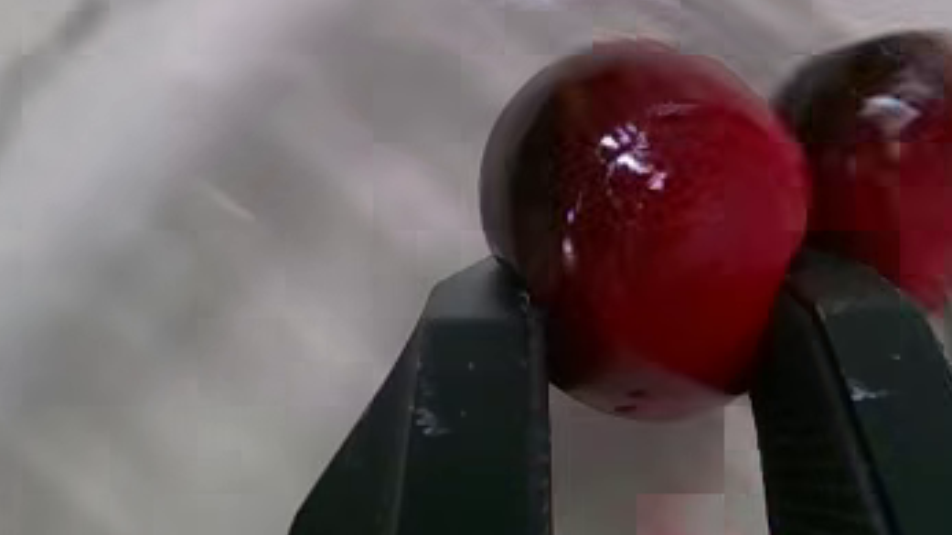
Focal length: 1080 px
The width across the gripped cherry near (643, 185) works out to 26 mm.
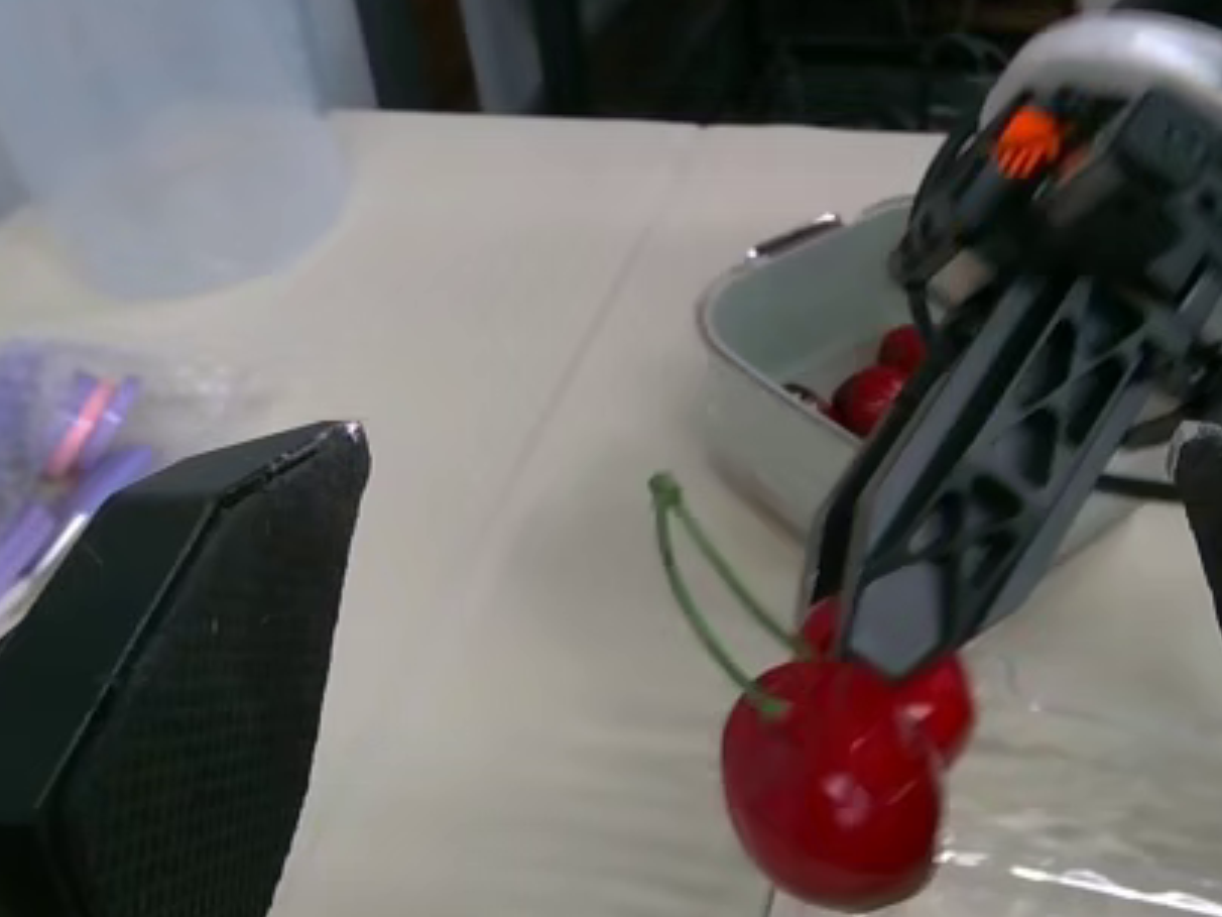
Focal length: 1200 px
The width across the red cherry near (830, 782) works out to 26 mm.
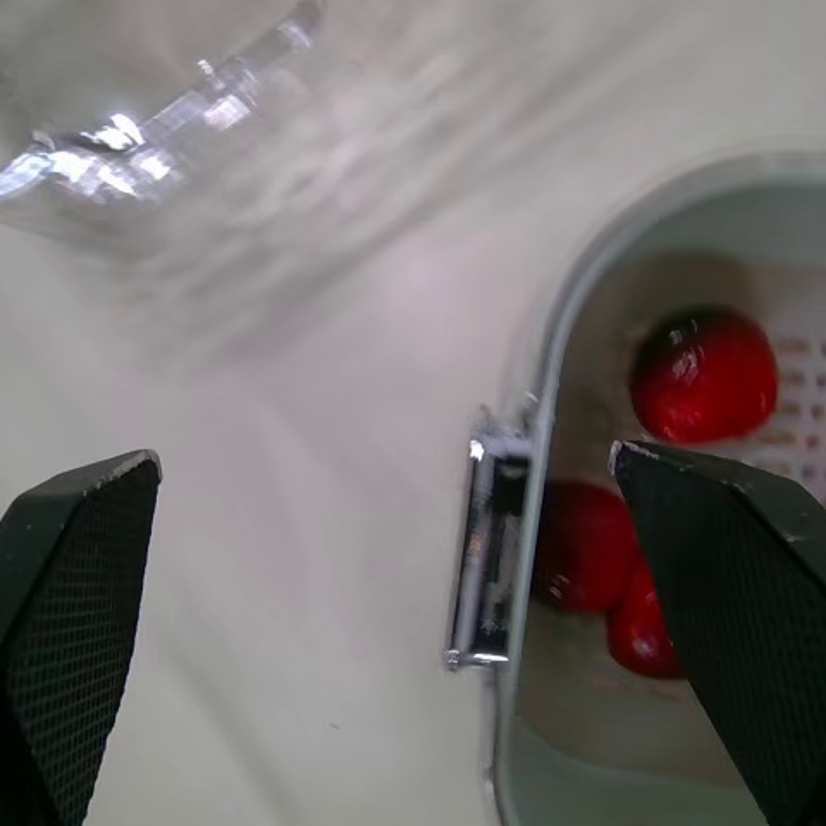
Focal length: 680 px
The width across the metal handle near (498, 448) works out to 11 mm.
